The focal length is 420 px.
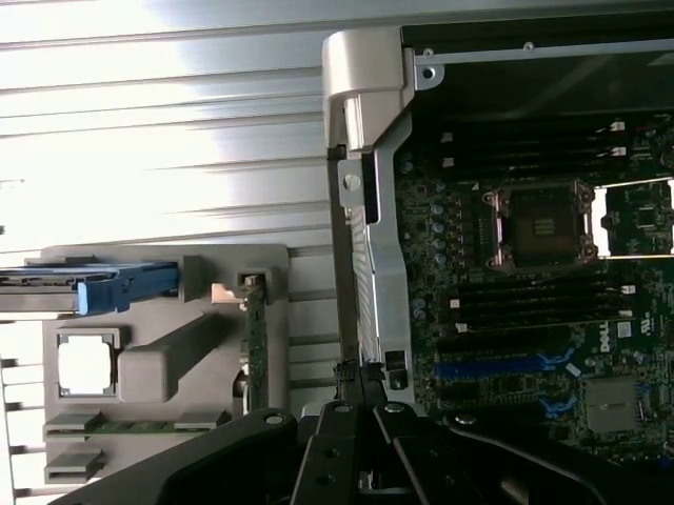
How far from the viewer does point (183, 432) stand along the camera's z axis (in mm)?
343

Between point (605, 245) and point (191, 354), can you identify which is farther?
point (605, 245)

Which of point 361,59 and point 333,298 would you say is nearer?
point 361,59

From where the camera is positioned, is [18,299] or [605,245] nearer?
[18,299]

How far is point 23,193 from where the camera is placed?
36.9 cm

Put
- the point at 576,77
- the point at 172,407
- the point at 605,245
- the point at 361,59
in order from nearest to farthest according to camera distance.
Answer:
the point at 361,59
the point at 576,77
the point at 605,245
the point at 172,407

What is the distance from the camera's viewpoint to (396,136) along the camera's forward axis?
0.710 feet

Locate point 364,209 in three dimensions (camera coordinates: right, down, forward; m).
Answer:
(0.015, -0.025, 0.219)

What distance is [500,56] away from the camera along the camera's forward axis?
0.661ft

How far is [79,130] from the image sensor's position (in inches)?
14.46

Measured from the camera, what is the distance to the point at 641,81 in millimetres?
281

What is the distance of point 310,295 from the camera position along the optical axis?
37.2 centimetres

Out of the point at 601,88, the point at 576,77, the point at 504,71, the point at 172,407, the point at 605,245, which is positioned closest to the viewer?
the point at 504,71

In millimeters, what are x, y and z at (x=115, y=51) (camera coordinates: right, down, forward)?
(-196, -184, 365)

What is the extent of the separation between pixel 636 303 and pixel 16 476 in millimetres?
577

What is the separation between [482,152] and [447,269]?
103 mm

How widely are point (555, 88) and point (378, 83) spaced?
0.155 metres

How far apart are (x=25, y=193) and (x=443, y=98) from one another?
1.203 feet

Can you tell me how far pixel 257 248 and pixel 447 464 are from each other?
30.1 cm

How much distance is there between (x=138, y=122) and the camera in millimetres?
367

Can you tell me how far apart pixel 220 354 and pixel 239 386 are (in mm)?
75

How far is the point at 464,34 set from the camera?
0.653ft

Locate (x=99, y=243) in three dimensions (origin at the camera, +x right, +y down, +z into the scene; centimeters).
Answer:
(-21.2, -1.3, 37.0)
